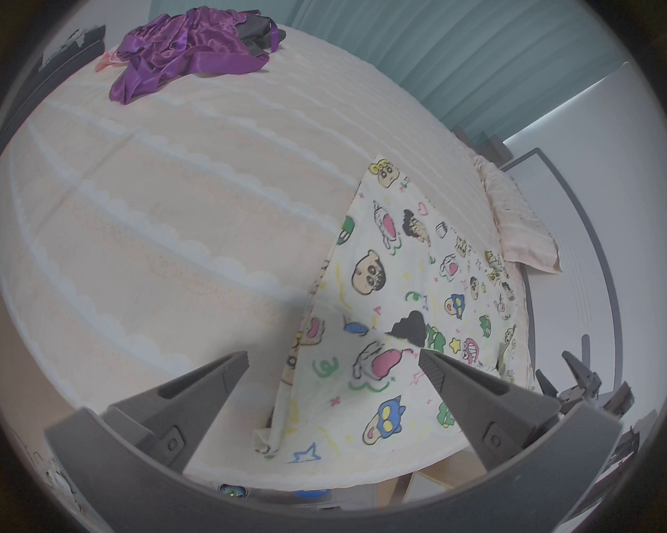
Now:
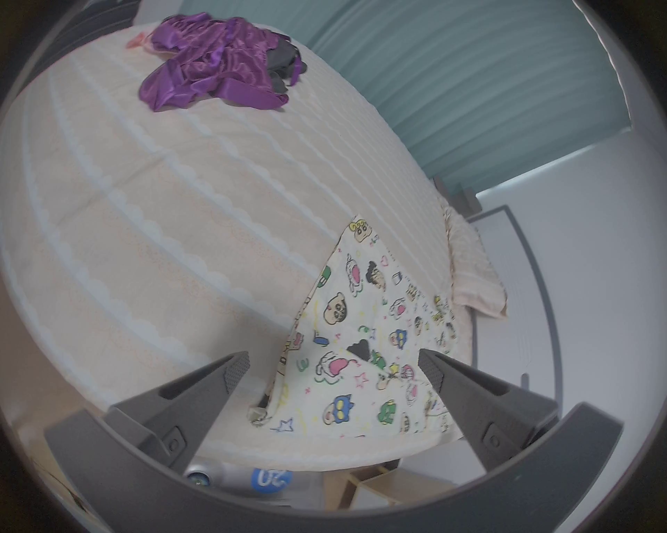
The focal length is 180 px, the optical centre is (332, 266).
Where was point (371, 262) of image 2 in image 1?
[406, 211]
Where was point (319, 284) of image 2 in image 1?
[339, 241]
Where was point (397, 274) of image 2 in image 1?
[441, 224]
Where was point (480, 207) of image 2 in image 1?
[511, 154]
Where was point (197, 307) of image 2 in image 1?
[167, 290]
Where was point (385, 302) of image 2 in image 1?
[432, 260]
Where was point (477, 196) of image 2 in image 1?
[505, 143]
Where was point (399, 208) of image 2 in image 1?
[425, 154]
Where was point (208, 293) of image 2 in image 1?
[181, 269]
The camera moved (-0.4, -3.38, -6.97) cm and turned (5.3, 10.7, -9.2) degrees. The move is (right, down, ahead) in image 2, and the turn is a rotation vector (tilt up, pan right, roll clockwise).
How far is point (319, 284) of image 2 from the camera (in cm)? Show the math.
In image 1: (339, 241)
Lens distortion: small
Corrected for the turn = (339, 241) rotated by (-5.3, -10.7, 9.2) degrees = (308, 256)
Disparity in y = 256 - 284 = -28 px
Pixels from centre = 256 - 266 = -10 px
Depth = (focal length * move down - pixels from centre * move ahead) / disparity = (180 * (-3.38) - (-10) * (-6.97)) / (-28) = (-608.4 - 69.7) / (-28) = -678.1 / (-28) = 24.2 cm
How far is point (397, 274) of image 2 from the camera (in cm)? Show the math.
In image 1: (441, 224)
Lens distortion: too large to triangulate
Depth by eye: about 37.7 cm
